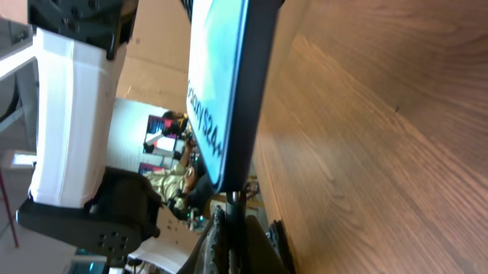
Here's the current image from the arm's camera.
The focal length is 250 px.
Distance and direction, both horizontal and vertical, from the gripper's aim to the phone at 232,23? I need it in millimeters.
left 2, then up 71

